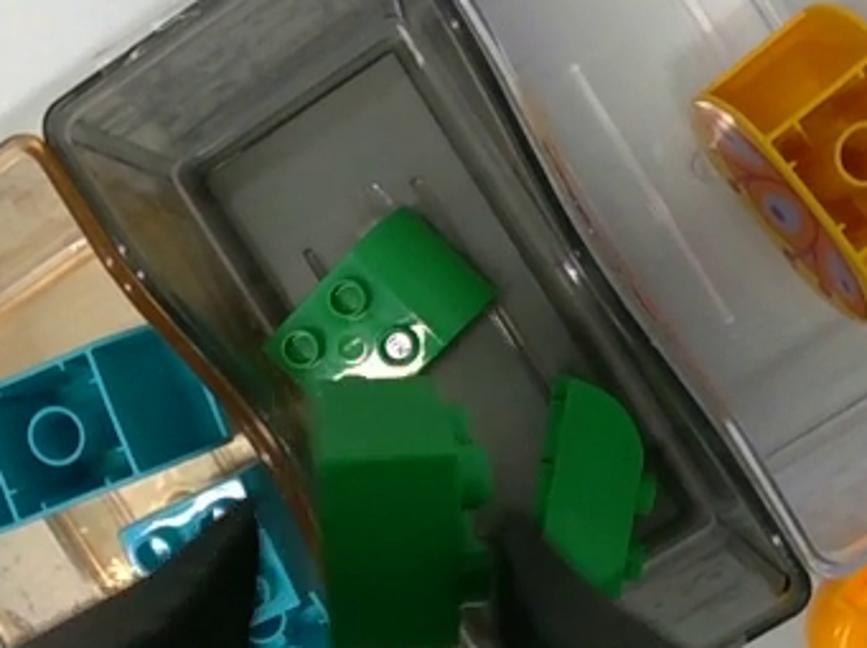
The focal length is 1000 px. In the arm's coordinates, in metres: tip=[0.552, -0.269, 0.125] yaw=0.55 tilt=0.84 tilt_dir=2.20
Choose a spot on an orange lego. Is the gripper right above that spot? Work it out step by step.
Orange lego: at (850, 163)
Going straight down, the gripper lands at: (373, 520)
Error right in the picture ≈ 0.090 m
Error up in the picture ≈ 0.066 m
Picture right, in the arm's axes = (cos(yaw), sin(yaw)) = (cos(0.55), sin(0.55)) = (0.853, 0.523)
Picture up, in the arm's axes = (-sin(yaw), cos(yaw)) = (-0.523, 0.853)
Move = error right × picture right + error up × picture up = 0.090 × (0.853, 0.523) + 0.066 × (-0.523, 0.853) = (0.042, 0.103) m
New position = tip + move = (0.552, -0.269) + (0.042, 0.103) = (0.594, -0.166) m
Length of the move = √(0.042² + 0.103²) = 0.111 m
Lined up (within 0.02 m)? 0.111 ≥ 0.02, so no
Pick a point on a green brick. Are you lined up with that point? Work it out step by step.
Green brick: at (392, 524)
Going straight down, the gripper lands at: (373, 520)
Error right in the picture ≈ 0.005 m
Error up in the picture ≈ 0.002 m
Picture right, in the arm's axes = (cos(yaw), sin(yaw)) = (cos(0.55), sin(0.55)) = (0.853, 0.523)
Picture up, in the arm's axes = (-sin(yaw), cos(yaw)) = (-0.523, 0.853)
Move = error right × picture right + error up × picture up = 0.005 × (0.853, 0.523) + 0.002 × (-0.523, 0.853) = (0.003, 0.004) m
New position = tip + move = (0.552, -0.269) + (0.003, 0.004) = (0.555, -0.265) m
Length of the move = √(0.003² + 0.004²) = 0.005 m
Lined up (within 0.02 m)? 0.005 < 0.02, so yes
